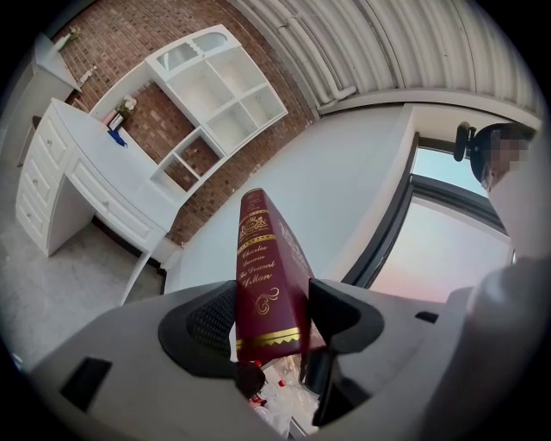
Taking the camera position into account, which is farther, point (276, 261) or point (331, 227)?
point (331, 227)

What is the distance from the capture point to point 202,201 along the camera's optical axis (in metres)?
1.093

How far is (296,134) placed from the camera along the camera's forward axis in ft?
4.408

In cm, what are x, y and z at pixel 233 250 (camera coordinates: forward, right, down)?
(66.5, -22.0, 16.8)

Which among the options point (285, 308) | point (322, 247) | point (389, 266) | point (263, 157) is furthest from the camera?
point (263, 157)

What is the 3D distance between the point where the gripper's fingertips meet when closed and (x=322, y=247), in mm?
323

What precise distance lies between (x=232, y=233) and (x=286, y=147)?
1.042 metres

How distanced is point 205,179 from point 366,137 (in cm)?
108.3

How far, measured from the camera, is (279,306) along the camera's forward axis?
2.75 inches

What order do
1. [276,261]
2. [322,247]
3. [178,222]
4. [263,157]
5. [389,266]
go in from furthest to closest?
1. [263,157]
2. [178,222]
3. [389,266]
4. [322,247]
5. [276,261]

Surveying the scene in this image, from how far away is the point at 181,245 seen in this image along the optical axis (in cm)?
110.3

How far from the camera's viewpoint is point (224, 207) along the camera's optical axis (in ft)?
3.770

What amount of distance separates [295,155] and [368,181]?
2.267 feet

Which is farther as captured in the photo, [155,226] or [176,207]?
[176,207]

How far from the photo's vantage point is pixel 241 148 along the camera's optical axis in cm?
110.7

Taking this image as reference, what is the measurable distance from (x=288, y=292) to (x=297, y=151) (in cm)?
117.0

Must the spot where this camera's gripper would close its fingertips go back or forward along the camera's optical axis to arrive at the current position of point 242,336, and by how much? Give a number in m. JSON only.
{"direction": "back", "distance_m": 0.046}

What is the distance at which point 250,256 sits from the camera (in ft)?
0.323

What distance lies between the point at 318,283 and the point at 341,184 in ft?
1.797

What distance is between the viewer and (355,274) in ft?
1.583

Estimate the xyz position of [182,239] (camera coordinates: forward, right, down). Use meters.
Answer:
(1.091, -0.897, 0.204)

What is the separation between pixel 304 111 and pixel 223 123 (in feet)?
3.314

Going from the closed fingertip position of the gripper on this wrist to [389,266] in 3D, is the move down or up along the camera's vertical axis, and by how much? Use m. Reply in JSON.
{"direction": "down", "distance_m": 0.206}

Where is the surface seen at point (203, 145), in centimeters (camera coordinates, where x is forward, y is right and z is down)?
(93.2, -60.2, -61.6)

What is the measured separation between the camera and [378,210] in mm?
453

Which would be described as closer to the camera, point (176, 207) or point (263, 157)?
point (176, 207)

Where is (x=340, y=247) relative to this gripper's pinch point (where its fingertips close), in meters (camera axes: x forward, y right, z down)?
(0.252, 0.189, 0.034)
